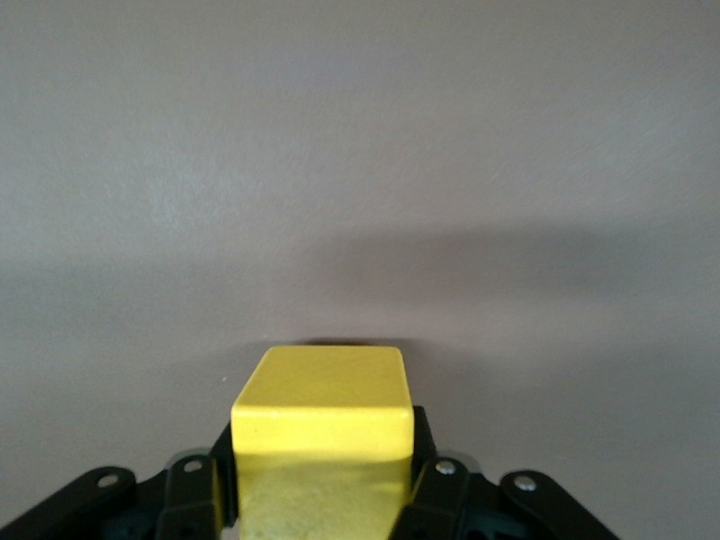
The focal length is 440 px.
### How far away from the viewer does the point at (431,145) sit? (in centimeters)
16 cm

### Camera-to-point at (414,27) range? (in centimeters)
16 cm

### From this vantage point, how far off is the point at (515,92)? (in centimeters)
16 cm

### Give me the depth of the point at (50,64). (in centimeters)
16 cm

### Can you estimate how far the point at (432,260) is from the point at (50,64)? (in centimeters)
16 cm

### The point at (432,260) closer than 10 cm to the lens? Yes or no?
no

